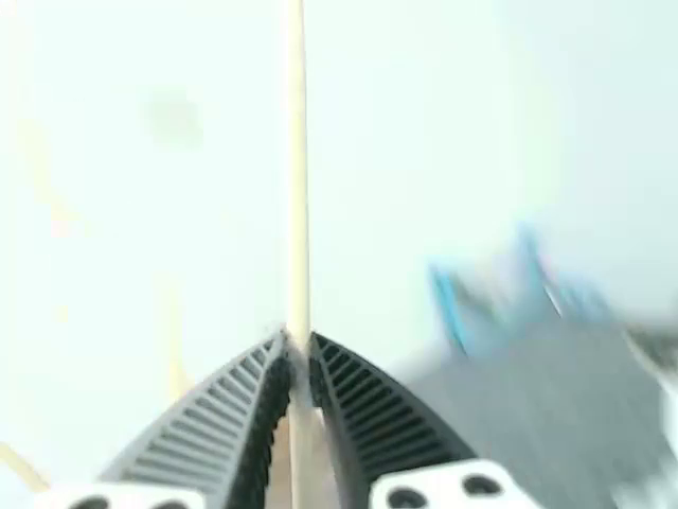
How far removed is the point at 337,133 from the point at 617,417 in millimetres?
410

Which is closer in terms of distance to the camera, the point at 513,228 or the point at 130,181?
the point at 130,181

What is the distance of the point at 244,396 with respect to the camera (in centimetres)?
9.7

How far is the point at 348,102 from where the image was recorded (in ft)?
1.926

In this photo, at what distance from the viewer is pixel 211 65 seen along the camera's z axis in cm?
50.1

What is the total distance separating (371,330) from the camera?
60.1 cm

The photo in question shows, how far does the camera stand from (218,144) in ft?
1.682

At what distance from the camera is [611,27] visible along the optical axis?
61.6 cm

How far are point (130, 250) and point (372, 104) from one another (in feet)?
1.102

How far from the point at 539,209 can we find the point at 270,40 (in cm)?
44.0

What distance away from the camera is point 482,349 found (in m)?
0.542

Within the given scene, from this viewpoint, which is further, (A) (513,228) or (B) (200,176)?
(A) (513,228)

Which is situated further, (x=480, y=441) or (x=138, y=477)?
(x=480, y=441)

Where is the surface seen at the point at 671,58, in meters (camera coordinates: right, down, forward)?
(0.431, -0.240, 0.602)

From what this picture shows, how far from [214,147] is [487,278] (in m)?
0.408

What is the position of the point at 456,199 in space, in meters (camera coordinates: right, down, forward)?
(0.179, -0.070, 0.672)

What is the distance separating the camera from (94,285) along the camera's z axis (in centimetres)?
46.6
